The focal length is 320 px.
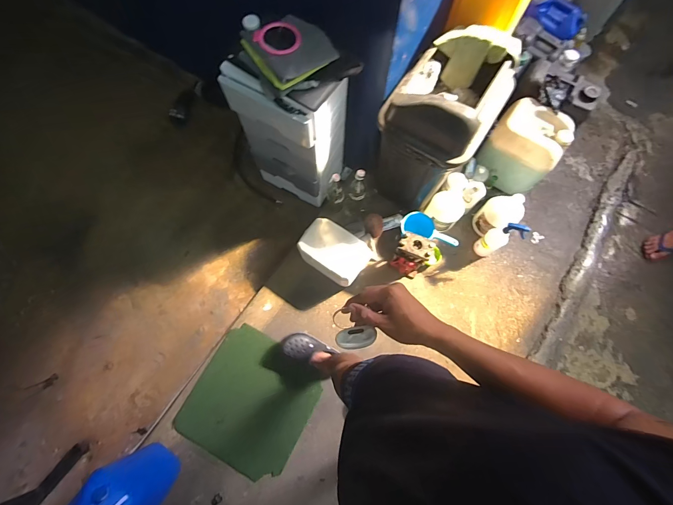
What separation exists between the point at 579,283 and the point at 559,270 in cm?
9.8

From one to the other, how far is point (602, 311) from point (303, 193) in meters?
1.49

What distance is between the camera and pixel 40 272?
1.54 metres

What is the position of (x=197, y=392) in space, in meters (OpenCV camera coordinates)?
(-0.578, 0.583, 1.325)

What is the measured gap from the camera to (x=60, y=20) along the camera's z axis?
1.86 metres

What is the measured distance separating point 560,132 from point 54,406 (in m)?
2.44

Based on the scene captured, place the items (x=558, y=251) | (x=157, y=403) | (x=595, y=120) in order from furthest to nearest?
(x=595, y=120), (x=558, y=251), (x=157, y=403)

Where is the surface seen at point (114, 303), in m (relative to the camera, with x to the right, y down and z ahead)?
(-1.030, 0.236, 1.478)

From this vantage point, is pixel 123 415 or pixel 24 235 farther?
pixel 24 235

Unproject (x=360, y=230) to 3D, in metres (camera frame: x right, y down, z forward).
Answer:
(0.114, -0.103, 1.505)

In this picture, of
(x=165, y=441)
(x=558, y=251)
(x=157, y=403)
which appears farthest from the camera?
(x=558, y=251)

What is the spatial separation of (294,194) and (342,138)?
1.221ft

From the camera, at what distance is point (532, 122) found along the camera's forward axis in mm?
1359

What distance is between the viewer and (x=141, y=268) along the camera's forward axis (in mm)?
1577

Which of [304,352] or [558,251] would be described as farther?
[558,251]

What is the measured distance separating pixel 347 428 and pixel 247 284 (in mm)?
987

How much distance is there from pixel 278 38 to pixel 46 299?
5.143ft

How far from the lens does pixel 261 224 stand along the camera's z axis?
1.63m

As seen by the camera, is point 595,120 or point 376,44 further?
point 595,120

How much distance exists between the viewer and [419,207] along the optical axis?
151.9 centimetres

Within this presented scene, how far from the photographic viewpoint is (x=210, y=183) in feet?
5.68

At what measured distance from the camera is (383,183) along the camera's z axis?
4.984 feet

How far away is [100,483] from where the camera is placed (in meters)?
0.93
